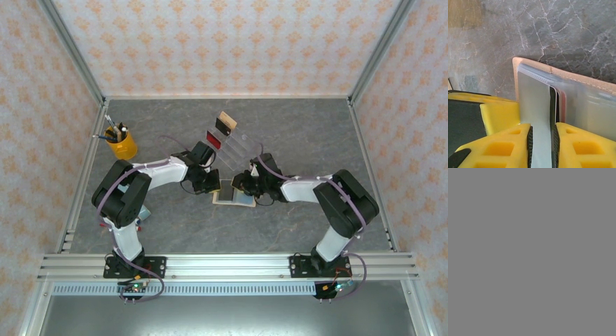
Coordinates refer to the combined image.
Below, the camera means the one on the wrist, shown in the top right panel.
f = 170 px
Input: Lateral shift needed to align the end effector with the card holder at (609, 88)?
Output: right: 3.4 centimetres
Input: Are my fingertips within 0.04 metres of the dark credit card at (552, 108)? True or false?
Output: true
